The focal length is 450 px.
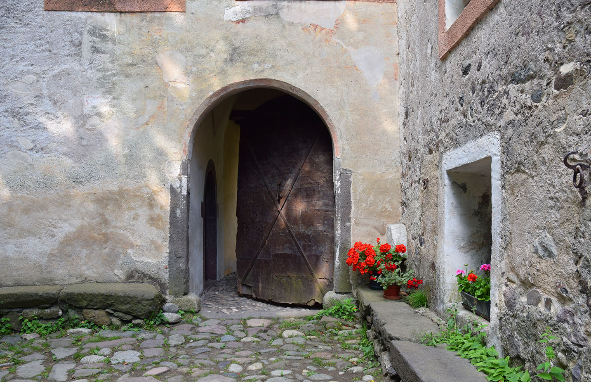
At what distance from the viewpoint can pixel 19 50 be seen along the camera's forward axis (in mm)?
4820

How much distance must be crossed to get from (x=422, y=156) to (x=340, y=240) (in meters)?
1.31

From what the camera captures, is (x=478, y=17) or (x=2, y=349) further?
(x=2, y=349)

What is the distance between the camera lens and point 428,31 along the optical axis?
3.83 m

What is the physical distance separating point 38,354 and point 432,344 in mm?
3206

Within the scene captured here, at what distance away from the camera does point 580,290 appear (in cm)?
180

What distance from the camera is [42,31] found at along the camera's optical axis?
191 inches

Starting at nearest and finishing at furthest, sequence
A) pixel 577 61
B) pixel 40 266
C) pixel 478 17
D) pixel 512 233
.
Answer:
pixel 577 61, pixel 512 233, pixel 478 17, pixel 40 266

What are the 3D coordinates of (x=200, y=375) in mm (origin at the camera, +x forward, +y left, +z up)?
(3245, 686, -1332)

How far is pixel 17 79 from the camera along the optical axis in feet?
15.7

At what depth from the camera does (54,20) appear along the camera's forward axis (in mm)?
4863

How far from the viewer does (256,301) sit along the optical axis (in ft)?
18.9

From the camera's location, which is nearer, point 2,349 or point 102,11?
point 2,349

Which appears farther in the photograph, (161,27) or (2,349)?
(161,27)

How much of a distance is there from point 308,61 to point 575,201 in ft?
11.6

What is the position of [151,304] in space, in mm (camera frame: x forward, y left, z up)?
(4456, 1424, -1122)

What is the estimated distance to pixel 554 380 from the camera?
192cm

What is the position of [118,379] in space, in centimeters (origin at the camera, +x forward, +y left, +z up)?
(317, 125, -133)

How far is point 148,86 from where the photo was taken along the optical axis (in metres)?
4.85

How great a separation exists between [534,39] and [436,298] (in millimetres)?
2056

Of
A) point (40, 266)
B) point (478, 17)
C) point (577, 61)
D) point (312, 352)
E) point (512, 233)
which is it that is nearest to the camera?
point (577, 61)

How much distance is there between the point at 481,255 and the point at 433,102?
129 centimetres

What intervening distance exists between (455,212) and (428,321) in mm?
825
